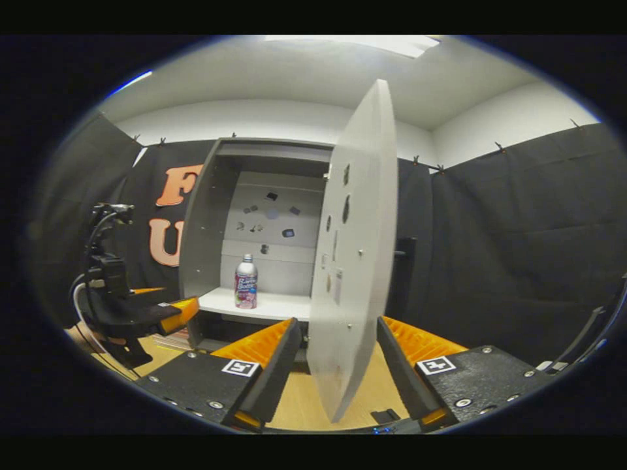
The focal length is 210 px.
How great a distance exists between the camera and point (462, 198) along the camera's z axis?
3.193ft

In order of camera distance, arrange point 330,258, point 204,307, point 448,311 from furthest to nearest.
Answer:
point 448,311 → point 204,307 → point 330,258

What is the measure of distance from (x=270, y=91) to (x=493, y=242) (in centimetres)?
220.6

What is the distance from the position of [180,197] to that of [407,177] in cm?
141.2

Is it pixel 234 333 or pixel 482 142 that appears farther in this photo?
pixel 482 142

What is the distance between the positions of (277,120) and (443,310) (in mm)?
2061

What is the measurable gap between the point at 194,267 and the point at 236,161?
1.427 feet

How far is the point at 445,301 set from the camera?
95.8cm

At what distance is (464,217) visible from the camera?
0.945 metres

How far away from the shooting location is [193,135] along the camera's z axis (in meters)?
1.444

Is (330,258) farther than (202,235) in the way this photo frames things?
No

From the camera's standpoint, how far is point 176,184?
1.023 meters

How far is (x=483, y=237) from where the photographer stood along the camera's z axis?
0.797 m

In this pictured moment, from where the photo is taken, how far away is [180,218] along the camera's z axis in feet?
3.263

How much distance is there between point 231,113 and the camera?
1.527 m

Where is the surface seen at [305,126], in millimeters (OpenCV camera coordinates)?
(-90, -1071, 1582)

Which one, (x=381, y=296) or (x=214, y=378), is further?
(x=381, y=296)

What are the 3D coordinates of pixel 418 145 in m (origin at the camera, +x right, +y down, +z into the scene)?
(1.123, -1.143, 1.883)

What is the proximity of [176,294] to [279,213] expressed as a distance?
0.813 m

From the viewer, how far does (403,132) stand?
185.1cm

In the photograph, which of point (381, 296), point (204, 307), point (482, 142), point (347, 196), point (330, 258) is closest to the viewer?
point (381, 296)

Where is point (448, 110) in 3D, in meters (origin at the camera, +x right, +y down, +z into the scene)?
(1.297, -1.451, 1.394)

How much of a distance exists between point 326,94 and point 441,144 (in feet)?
4.243
